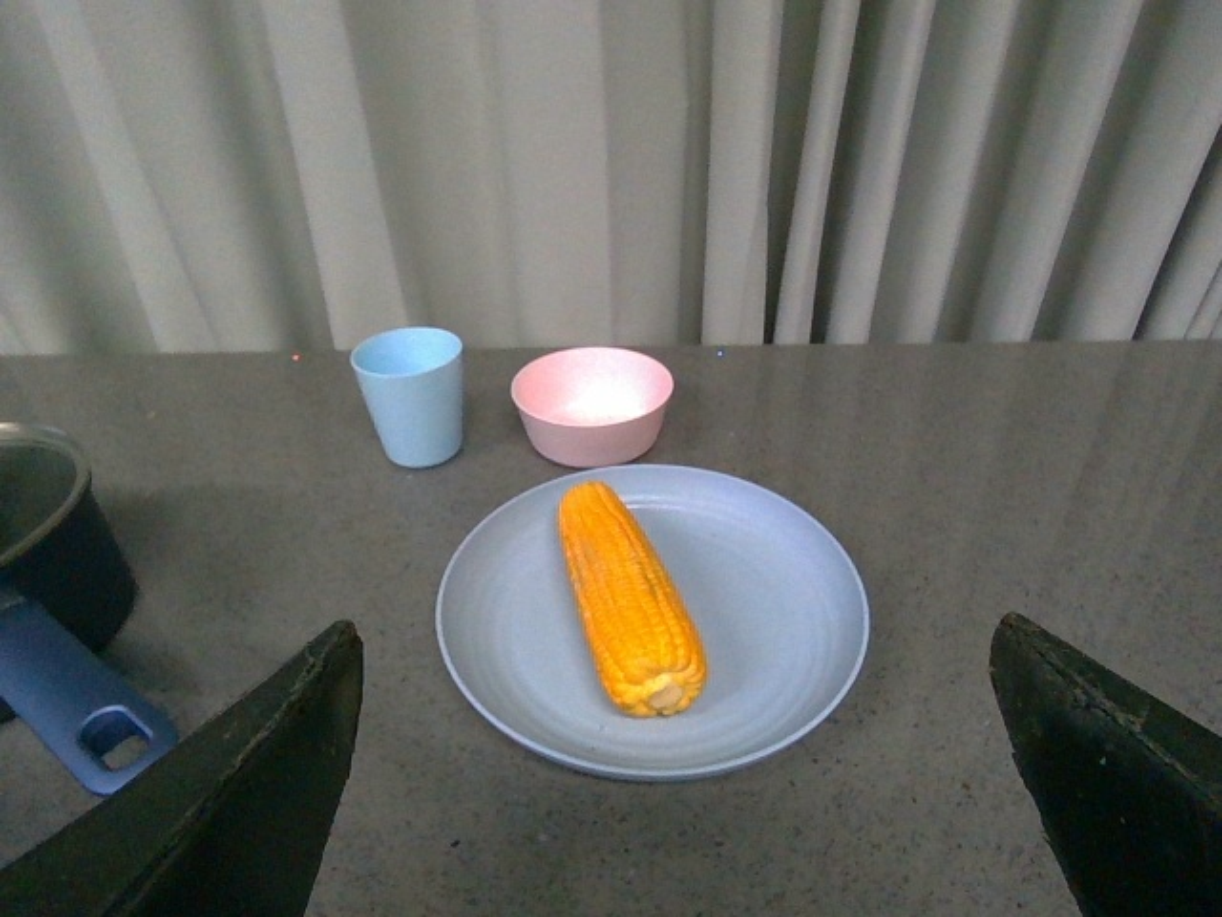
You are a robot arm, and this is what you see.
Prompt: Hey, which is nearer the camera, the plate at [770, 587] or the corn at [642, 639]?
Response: Between the plate at [770, 587] and the corn at [642, 639], the lens is nearest to the corn.

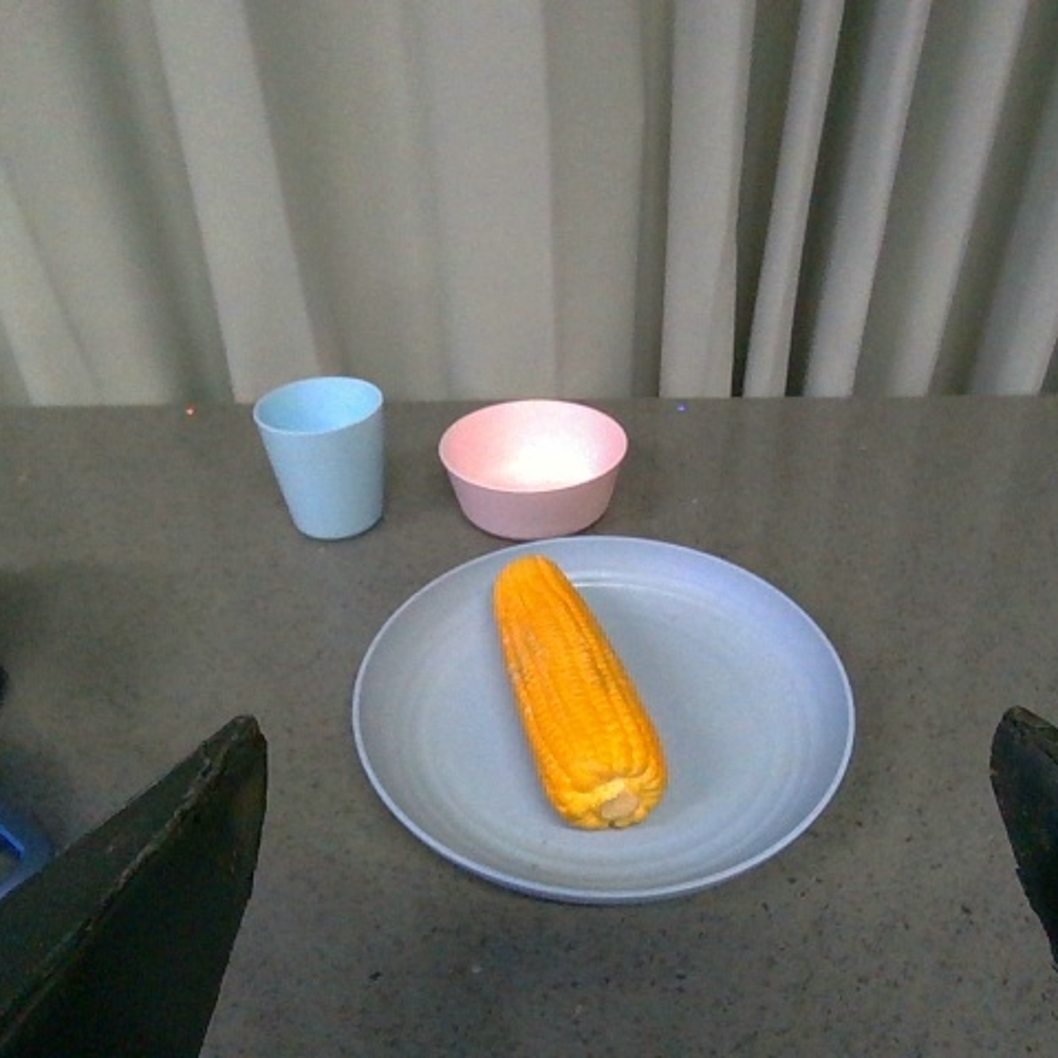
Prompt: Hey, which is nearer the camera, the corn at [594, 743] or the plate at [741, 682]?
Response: Between the corn at [594, 743] and the plate at [741, 682], the lens is nearest to the corn.

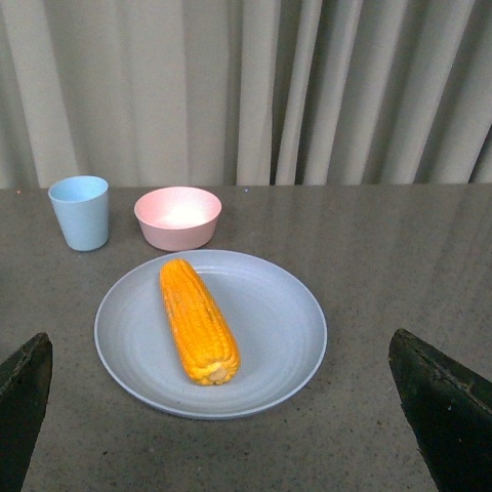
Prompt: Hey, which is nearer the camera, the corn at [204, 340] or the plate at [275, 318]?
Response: Between the corn at [204, 340] and the plate at [275, 318], the lens is nearest to the corn.

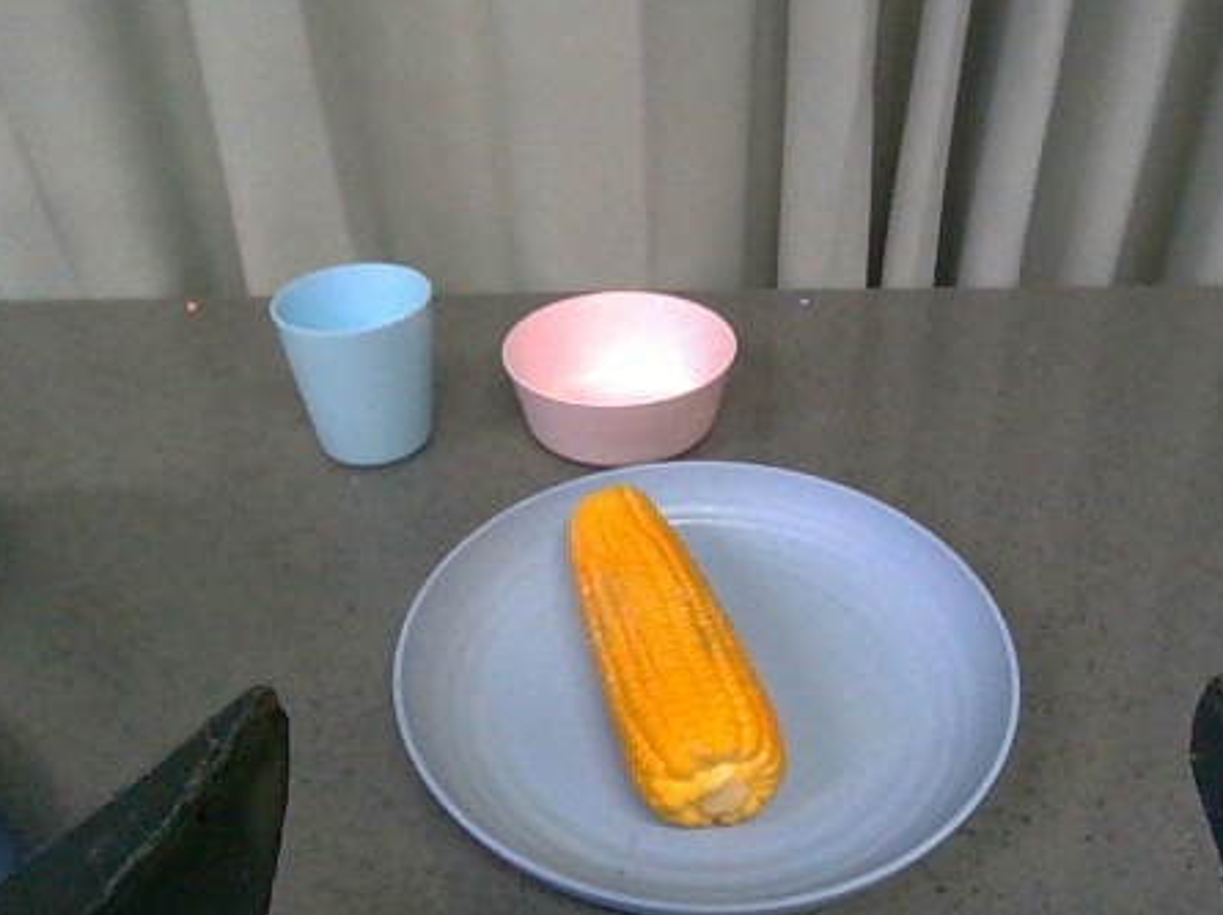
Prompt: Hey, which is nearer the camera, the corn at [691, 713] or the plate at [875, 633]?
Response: Between the corn at [691, 713] and the plate at [875, 633], the lens is nearest to the corn.

